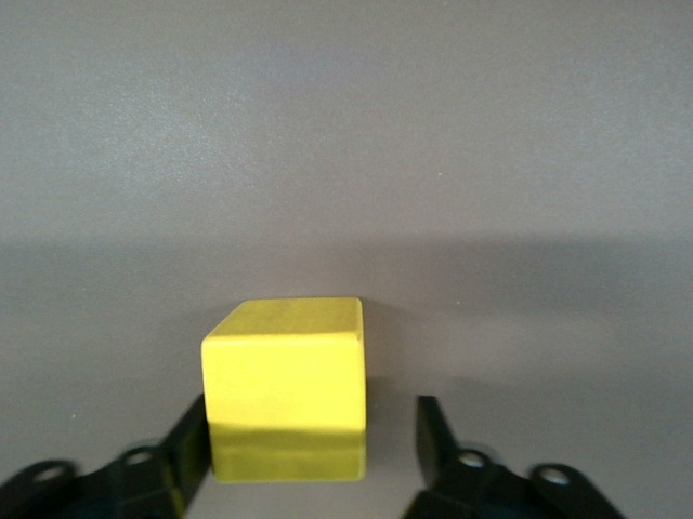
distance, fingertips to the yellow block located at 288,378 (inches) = 2
